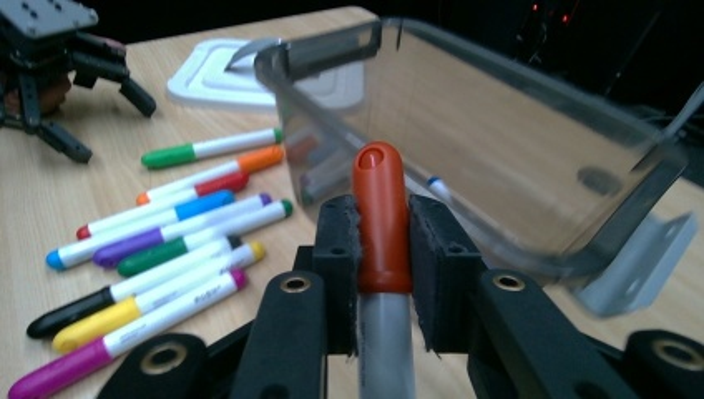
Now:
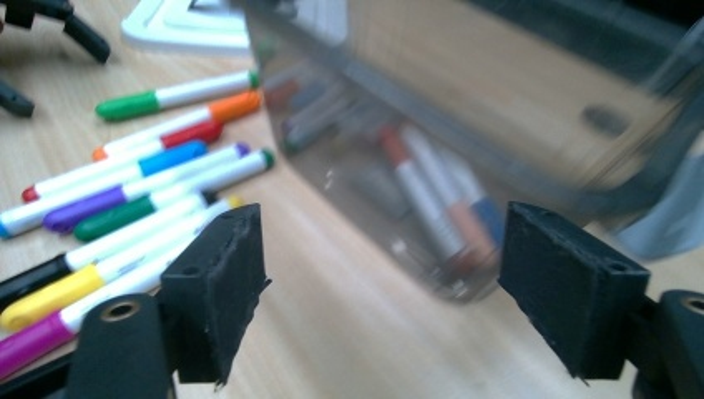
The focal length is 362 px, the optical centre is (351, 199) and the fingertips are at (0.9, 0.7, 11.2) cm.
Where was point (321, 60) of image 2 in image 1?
[328, 126]
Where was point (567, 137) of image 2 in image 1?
[558, 196]
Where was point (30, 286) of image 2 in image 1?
[79, 314]
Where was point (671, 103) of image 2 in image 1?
[641, 174]
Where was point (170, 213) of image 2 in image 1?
[199, 254]
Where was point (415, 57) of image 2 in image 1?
[422, 115]
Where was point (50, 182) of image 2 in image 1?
[101, 222]
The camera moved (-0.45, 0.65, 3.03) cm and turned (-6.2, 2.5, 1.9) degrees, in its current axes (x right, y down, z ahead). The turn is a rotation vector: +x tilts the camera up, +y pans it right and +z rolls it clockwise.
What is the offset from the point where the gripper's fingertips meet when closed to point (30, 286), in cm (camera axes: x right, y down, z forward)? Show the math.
Match in image 1: (79, 314)
Lens distortion: small
Without the rotation = (79, 314) rotated by (6.2, -2.5, -1.9) degrees = (65, 284)
Parallax in x = 65 - 30 = 35 px
Pixels from centre = 65 - 351 = -286 px
Depth = (focal length * move right - pixels from centre * move ahead) / parallax = (362 * (-0.45) - (-286) * 3.03) / 35 = (-162.9 - (-866.58)) / 35 = 703.68 / 35 = 20.1 cm
Right of the camera ≈ -18.0 cm
Down from the camera ≈ 4.9 cm
From the fingertips = (right, down, depth) - fingertips = (-18.0, 4.9, 20.1) - (0.9, 0.7, 11.2) = (-18.9, 4.2, 8.9) cm
Is that point where the fingertips would close? no
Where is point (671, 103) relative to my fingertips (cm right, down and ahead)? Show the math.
Match in image 1: (641, 174)
Lens distortion: small
Without the rotation = (641, 174) rotated by (6.2, -2.5, -1.9) degrees = (618, 126)
Parallax in x = 618 - 671 = -53 px
Pixels from centre = 618 - 351 = 267 px
Depth = (focal length * move right - pixels from centre * move ahead) / parallax = (362 * (-0.45) - 267 * 3.03) / (-53) = (-162.9 - 809.01) / (-53) = -971.91 / (-53) = 18.3 cm
Right of the camera = (x - centre x) * depth / focal length = (671 - 351) * 18.3 / 362 = 16.2 cm
Down from the camera = (y - centre y) * depth / focal length = (103 - 199) * 18.3 / 362 = -4.9 cm
From the fingertips = (right, down, depth) - fingertips = (16.2, -4.9, 18.3) - (0.9, 0.7, 11.2) = (15.3, -5.6, 7.1) cm
Is that point where the fingertips would close? no
